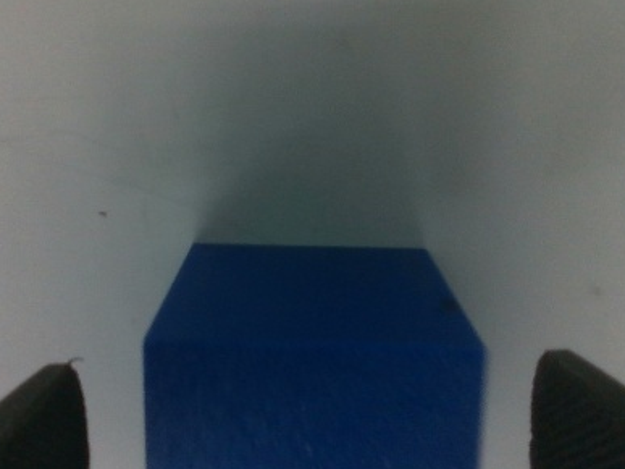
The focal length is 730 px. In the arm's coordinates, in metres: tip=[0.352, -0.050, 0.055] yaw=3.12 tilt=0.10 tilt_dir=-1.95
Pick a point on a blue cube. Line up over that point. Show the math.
Blue cube: at (315, 374)
Going straight down, the gripper lands at: (308, 415)
Gap right in the image ≈ 0.002 m
Gap up in the image ≈ 0.012 m
Image right, in the arm's axes = (cos(yaw), sin(yaw)) = (cos(3.12), sin(3.12)) = (-1.000, 0.022)
Image up, in the arm's axes = (-sin(yaw), cos(yaw)) = (-0.022, -1.000)
Move = gap right × image right + gap up × image up = 0.002 × (-1.000, 0.022) + 0.012 × (-0.022, -1.000) = (-0.002, -0.012) m
New position = tip + move = (0.352, -0.050) + (-0.002, -0.012) = (0.350, -0.062) m
Distance to move = √((-0.002)² + (-0.012)²) = 0.012 m
Lined up before moving (within 0.02 m)? 0.012 < 0.02, so yes
